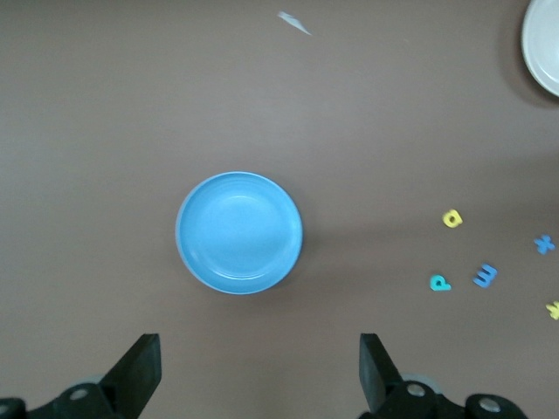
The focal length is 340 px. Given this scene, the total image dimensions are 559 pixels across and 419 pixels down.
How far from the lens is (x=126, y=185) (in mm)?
548

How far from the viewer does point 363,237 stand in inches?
21.96

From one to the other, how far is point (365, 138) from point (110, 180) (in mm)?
417

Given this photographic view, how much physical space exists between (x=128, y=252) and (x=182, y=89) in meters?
0.28

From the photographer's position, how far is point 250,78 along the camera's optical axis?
1.725ft

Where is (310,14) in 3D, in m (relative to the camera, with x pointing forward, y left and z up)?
(0.513, -0.043, 0.304)

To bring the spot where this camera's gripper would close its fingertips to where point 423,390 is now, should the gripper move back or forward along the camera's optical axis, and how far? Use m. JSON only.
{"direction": "back", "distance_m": 0.062}

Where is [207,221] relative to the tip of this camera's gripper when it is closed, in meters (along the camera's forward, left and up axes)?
(0.384, 0.111, 0.049)

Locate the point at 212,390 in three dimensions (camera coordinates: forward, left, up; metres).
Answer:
(0.593, 0.123, -0.313)

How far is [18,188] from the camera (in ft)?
1.80

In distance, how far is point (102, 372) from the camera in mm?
589

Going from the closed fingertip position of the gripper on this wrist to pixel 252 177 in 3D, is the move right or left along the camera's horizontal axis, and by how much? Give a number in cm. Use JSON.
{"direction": "left", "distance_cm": 3.5}

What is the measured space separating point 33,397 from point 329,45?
0.78 metres

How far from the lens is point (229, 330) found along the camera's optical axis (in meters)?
0.58

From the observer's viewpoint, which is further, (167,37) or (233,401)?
(233,401)

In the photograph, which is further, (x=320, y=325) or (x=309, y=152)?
(x=320, y=325)

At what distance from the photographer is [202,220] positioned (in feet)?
1.79

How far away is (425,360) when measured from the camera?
0.58 meters

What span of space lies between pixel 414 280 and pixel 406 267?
0.03 meters

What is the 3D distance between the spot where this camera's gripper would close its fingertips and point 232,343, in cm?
45.4

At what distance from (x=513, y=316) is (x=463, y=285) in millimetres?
105

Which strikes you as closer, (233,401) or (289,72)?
(289,72)

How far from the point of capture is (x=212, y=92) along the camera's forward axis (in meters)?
0.53

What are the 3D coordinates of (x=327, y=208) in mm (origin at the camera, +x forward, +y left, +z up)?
(552, -74, 8)

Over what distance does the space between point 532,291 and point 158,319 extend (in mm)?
638
